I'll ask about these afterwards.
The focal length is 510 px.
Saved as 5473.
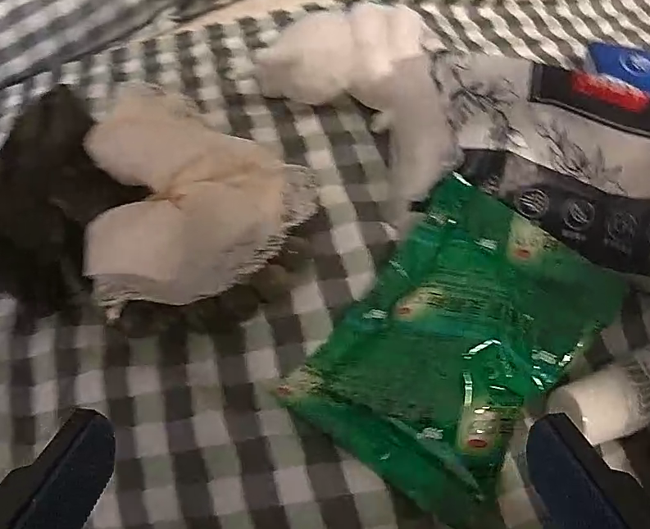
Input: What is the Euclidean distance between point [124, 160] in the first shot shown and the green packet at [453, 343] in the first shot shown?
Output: 11.1 cm
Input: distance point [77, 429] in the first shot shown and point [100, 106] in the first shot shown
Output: 18.4 cm
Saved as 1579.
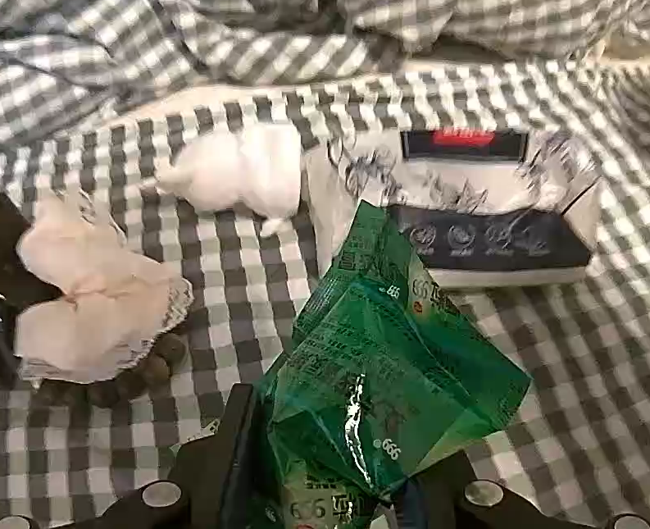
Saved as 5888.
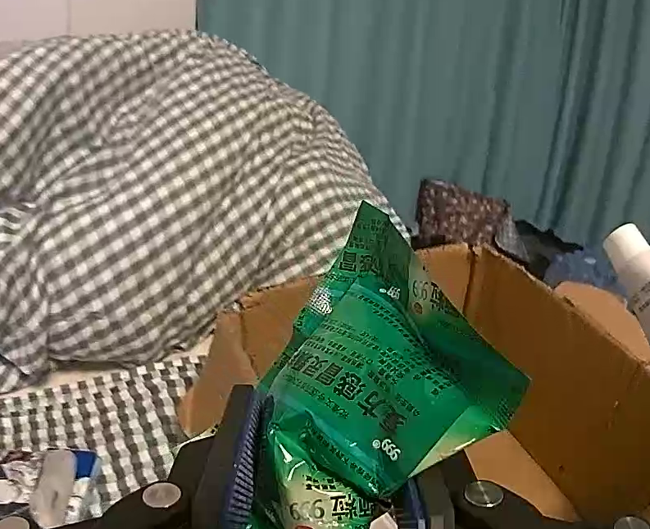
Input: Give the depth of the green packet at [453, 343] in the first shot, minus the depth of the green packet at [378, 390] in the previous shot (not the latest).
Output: 3.3 cm
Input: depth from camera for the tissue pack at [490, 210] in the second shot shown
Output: 19.6 cm
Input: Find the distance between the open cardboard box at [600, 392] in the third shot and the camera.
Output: 33.0 cm
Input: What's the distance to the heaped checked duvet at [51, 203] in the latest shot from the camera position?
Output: 43.2 cm
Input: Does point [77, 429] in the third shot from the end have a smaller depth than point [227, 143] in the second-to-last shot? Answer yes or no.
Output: Yes
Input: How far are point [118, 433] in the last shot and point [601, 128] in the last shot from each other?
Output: 219.4 cm
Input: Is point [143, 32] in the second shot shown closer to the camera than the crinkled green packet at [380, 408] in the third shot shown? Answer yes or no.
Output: No
